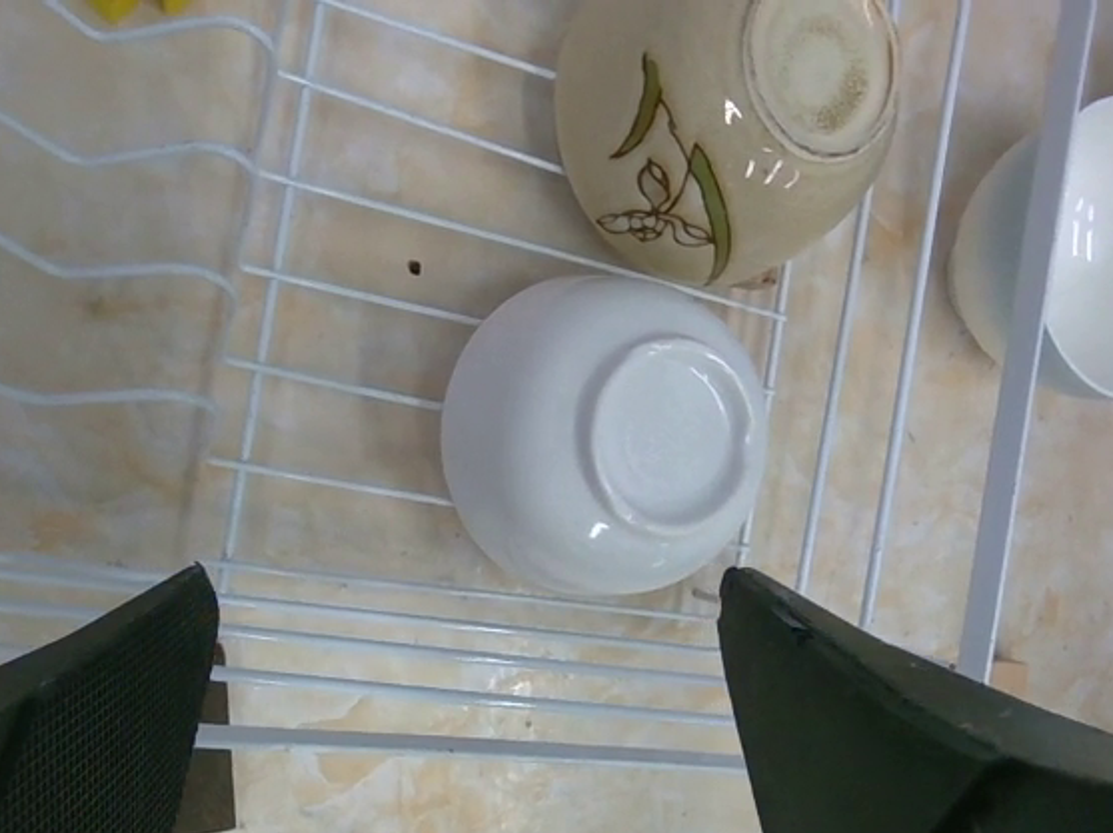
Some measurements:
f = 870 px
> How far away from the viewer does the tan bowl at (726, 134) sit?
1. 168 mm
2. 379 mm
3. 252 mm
3.
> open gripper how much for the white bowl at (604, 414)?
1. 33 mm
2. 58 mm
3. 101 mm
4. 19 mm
3.
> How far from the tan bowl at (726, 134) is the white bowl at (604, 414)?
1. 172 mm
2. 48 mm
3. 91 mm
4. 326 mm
3.
